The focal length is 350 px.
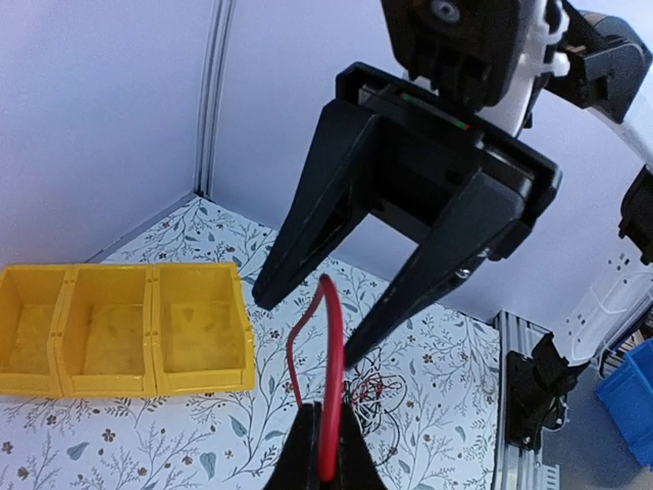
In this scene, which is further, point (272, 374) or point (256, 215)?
point (256, 215)

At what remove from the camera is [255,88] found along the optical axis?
2.080ft

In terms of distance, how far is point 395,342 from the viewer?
0.54 meters

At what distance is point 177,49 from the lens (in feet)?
1.71

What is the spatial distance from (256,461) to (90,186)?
0.48 meters

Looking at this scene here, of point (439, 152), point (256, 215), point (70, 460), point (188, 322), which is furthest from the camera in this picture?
point (256, 215)

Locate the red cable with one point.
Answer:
(334, 378)

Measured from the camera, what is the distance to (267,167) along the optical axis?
0.71 metres

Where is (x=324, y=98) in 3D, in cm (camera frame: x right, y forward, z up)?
(0.3, 59.7, 25.7)

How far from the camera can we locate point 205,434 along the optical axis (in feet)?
1.16

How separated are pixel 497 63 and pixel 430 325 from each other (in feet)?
1.89

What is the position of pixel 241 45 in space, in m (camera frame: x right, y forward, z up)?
(-0.160, 0.596, 0.381)

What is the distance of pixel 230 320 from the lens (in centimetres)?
48.6

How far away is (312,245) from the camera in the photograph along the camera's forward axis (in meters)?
0.13

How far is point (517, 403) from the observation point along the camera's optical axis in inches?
18.39

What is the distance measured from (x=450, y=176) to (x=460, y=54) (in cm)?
4.7

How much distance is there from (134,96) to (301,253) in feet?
1.74

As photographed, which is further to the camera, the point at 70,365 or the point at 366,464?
the point at 70,365
